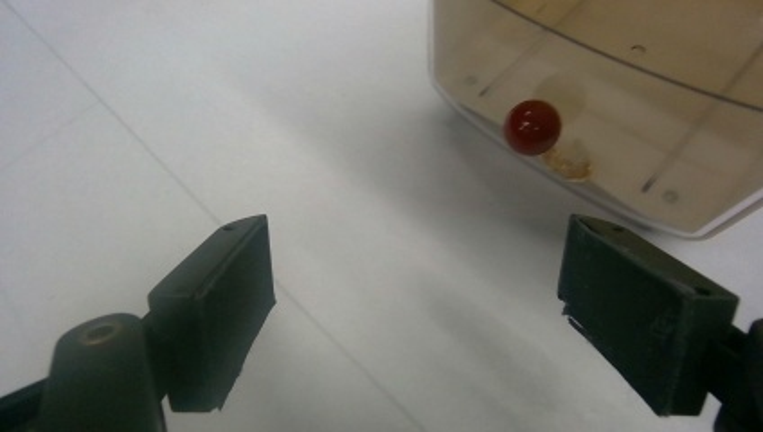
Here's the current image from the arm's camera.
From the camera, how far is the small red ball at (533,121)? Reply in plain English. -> It's roughly 12 centimeters from the lens.
